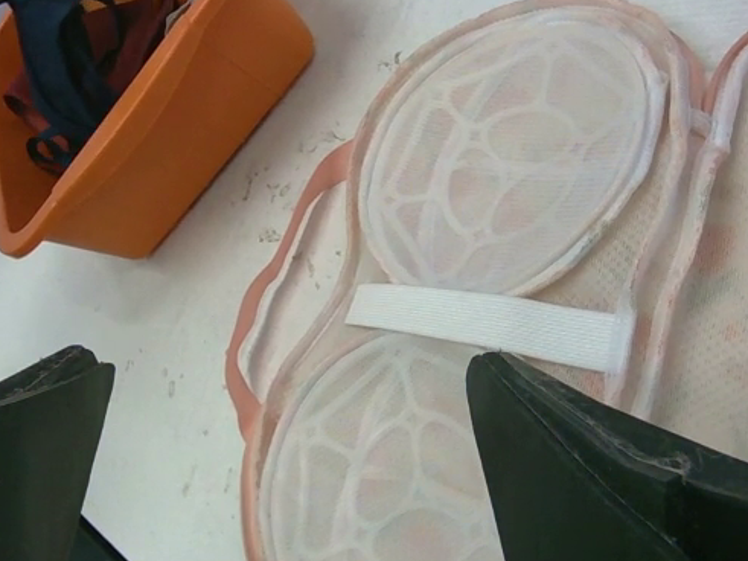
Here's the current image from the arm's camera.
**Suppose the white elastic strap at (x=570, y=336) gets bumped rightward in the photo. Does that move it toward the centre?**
No

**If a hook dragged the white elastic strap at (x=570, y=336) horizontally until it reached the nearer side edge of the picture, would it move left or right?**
Right

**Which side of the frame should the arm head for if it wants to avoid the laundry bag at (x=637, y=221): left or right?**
Left

